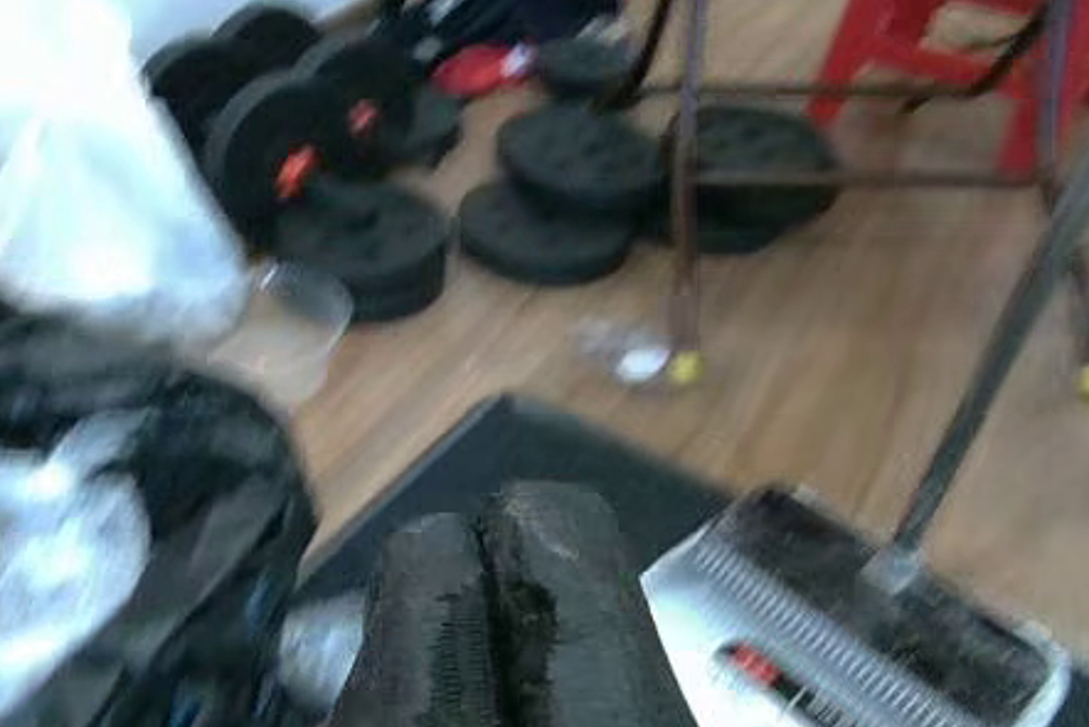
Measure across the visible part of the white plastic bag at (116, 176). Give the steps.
Actual size: about 21.6 cm
Opposite edges: (19, 135), (226, 222)
Size in pixels = sqrt((226 - 19)^2 + (222 - 135)^2) = 225 px
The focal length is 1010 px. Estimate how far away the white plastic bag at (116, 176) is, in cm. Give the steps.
Distance = focal length * actual size / size in pixels = 1010 * 21.6 / 225 = 97.0 cm
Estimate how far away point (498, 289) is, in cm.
115.4
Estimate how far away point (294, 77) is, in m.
1.110
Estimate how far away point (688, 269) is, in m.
1.032
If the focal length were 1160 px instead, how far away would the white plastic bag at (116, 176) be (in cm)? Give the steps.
Distance = focal length * actual size / size in pixels = 1160 * 21.6 / 225 = 111.4 cm
